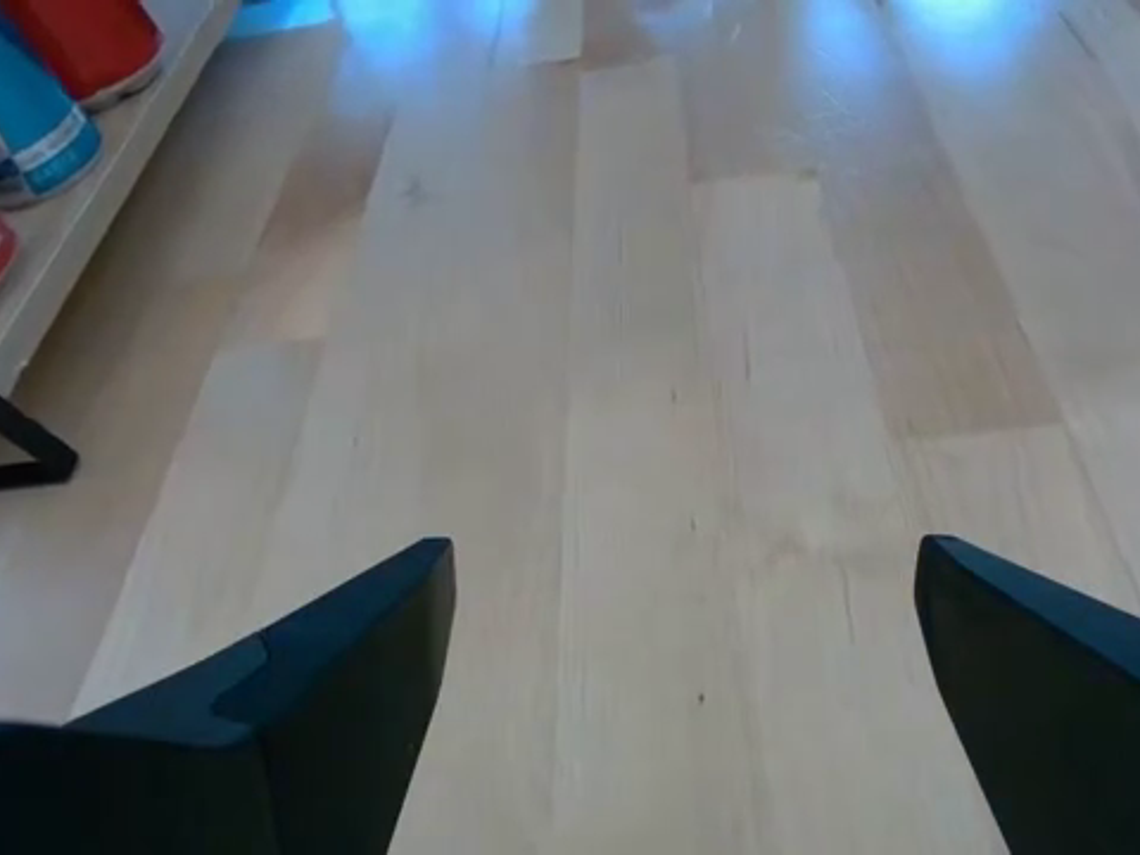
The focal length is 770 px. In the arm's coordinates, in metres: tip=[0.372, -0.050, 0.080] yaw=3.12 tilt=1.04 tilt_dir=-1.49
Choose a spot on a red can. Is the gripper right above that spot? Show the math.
Red can: at (96, 36)
Where the gripper would land: (710, 756)
Gap right in the image ≈ -0.220 m
Gap up in the image ≈ 0.265 m
Image right, in the arm's axes = (cos(yaw), sin(yaw)) = (cos(3.12), sin(3.12)) = (-1.000, 0.022)
Image up, in the arm's axes = (-sin(yaw), cos(yaw)) = (-0.022, -1.000)
Move = gap right × image right + gap up × image up = -0.220 × (-1.000, 0.022) + 0.265 × (-0.022, -1.000) = (0.214, -0.270) m
Target = tip + move = (0.372, -0.050) + (0.214, -0.270) = (0.586, -0.320) m
Distance to move = √(0.214² + (-0.270)²) = 0.345 m
Lined up (within 0.02 m)? 0.345 ≥ 0.02, so no
